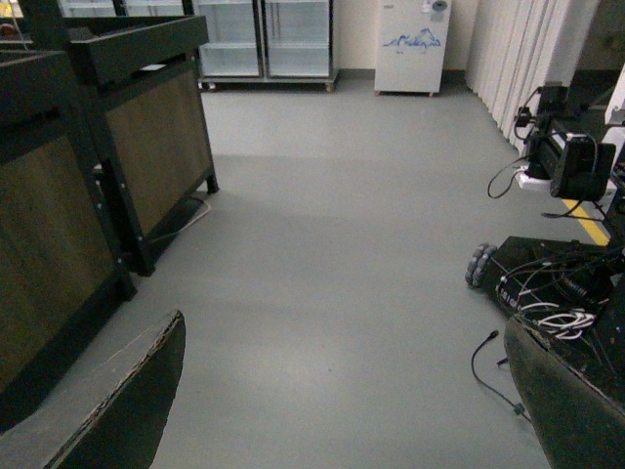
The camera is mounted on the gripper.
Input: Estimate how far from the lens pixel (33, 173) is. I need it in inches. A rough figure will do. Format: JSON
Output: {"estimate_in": 36}
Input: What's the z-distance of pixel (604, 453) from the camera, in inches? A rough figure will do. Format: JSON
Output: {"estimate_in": 3}
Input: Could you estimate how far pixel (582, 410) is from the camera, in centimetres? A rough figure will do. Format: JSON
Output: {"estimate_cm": 7}
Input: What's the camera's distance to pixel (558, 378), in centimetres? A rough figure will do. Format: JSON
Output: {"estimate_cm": 8}
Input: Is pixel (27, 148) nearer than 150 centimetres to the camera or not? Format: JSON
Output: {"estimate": true}
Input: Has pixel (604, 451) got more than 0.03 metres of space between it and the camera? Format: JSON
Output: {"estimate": true}
